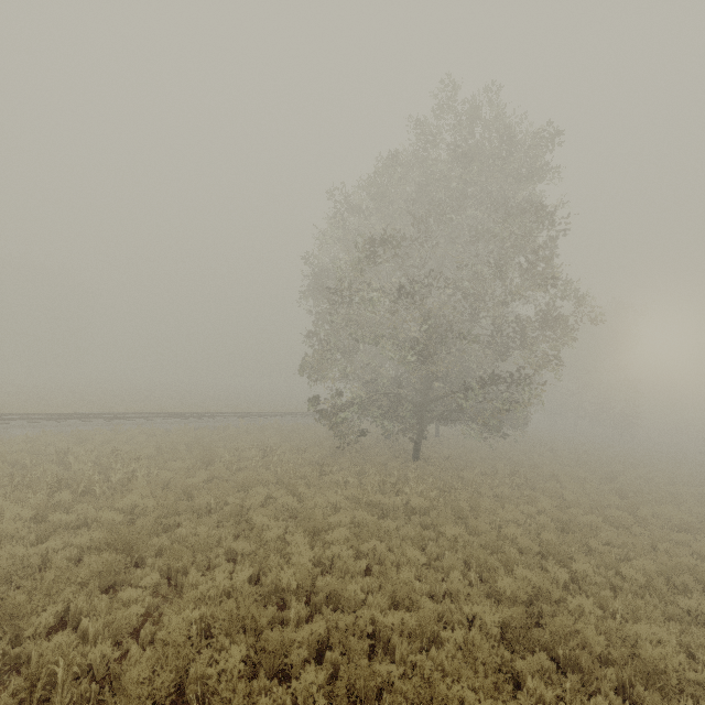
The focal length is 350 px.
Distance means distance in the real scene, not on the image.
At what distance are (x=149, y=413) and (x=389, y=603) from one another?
863 inches

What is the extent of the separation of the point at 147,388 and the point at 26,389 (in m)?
16.6

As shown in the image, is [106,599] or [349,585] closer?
[106,599]

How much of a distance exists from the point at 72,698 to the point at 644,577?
10668 mm

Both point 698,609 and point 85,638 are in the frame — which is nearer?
point 85,638

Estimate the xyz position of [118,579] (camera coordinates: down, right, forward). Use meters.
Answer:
(4.26, -4.38, 6.59)

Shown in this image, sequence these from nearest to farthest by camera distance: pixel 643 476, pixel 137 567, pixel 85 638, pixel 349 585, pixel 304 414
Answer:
pixel 85 638, pixel 349 585, pixel 137 567, pixel 643 476, pixel 304 414

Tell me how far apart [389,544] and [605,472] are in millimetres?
19249

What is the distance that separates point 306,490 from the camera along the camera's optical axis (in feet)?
38.1

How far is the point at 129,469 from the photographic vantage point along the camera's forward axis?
12.1 m

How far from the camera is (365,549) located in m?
8.12

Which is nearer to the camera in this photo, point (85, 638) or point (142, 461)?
point (85, 638)

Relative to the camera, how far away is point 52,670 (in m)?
4.43

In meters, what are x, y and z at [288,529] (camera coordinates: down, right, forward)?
(4.65, -1.69, 9.27)

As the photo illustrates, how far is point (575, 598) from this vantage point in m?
7.35

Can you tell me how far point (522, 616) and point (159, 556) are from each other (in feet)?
24.3

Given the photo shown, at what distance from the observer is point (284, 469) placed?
14.3 metres

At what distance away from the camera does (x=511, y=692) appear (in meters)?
4.98

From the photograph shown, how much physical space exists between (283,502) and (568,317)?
16341 millimetres

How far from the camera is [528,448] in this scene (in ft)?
87.8

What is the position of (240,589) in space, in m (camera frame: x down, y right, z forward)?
(4.33, -2.04, 6.43)

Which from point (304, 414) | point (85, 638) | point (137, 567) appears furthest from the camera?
point (304, 414)
